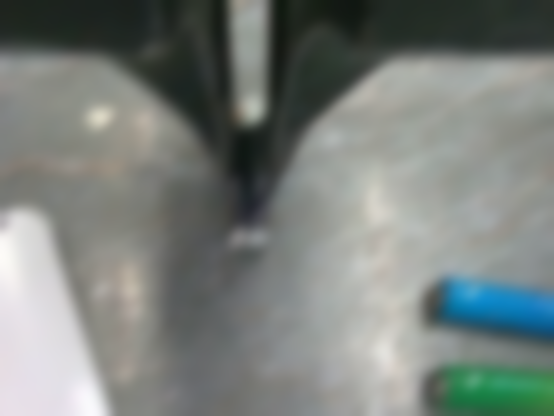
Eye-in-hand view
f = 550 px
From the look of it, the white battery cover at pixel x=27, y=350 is 12.3cm from the camera.
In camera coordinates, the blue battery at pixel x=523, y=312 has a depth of 13.4cm.
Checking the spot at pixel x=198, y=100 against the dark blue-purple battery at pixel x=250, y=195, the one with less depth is the spot at pixel x=198, y=100.
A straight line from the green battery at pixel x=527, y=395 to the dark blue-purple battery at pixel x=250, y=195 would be 7.9cm long.
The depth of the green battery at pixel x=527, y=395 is 12.6cm.
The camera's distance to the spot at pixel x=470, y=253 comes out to 14.9cm.
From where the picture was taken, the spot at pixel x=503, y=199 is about 15.6cm away.
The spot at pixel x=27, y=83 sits 15.6cm from the camera.
